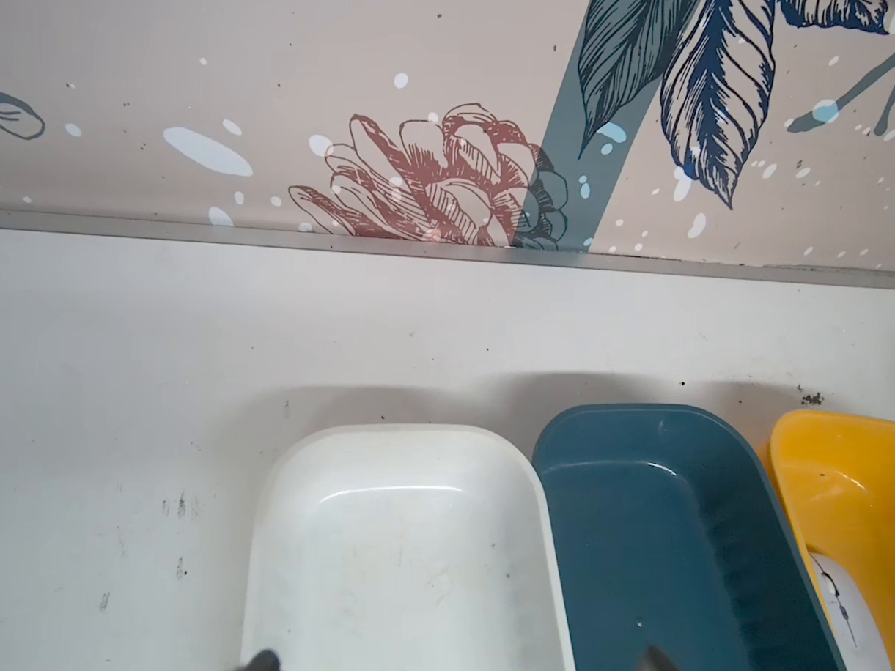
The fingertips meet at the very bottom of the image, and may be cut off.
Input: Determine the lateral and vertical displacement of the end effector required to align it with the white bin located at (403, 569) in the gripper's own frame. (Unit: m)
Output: 0.033 metres left; 0.154 metres down
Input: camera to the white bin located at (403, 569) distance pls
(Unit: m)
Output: Approximately 0.320 metres
